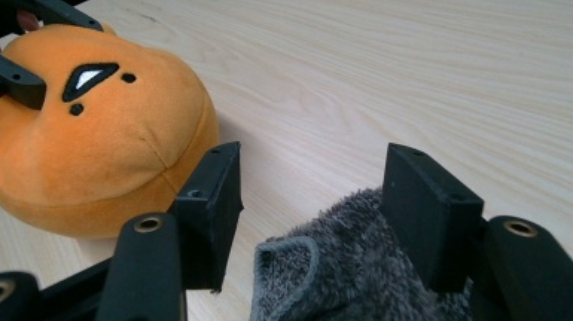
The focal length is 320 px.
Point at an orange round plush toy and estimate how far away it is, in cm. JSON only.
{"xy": [87, 161], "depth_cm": 13.6}
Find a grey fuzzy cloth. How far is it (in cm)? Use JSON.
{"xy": [335, 272], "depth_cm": 13.6}
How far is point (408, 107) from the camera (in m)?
0.24
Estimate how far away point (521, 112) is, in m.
0.22
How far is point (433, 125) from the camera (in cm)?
22.5
